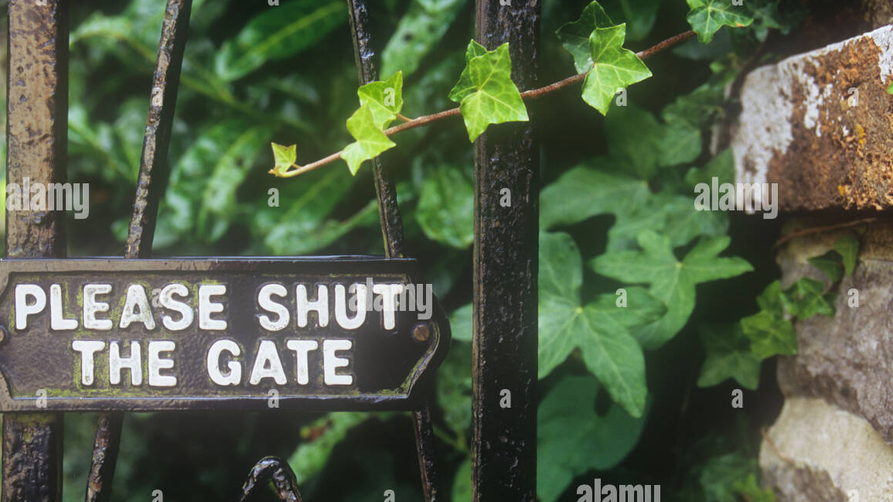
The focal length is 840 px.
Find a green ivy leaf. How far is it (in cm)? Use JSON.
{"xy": [585, 326], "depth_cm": 39.2}
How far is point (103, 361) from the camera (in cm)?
32.6
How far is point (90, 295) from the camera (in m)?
0.32
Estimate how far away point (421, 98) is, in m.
0.46
